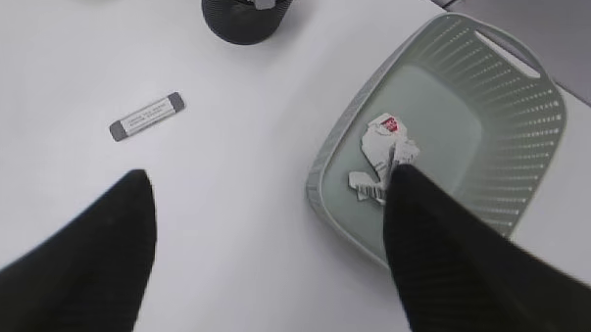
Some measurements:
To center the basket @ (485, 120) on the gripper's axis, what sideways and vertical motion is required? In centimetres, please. 20.5 centimetres to the right, 13.3 centimetres down
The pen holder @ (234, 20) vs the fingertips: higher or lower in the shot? higher
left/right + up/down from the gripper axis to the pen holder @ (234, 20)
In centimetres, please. 2.7 centimetres to the left, 2.7 centimetres down
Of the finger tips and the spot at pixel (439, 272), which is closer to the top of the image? the finger tips
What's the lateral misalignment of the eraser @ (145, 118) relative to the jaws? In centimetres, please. 10.3 centimetres to the left
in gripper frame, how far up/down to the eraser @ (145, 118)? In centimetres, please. 10.5 centimetres down
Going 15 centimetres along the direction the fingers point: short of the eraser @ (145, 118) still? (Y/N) Y
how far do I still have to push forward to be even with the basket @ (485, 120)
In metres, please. 0.306 metres
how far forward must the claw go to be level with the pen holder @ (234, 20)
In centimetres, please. 28.3 centimetres
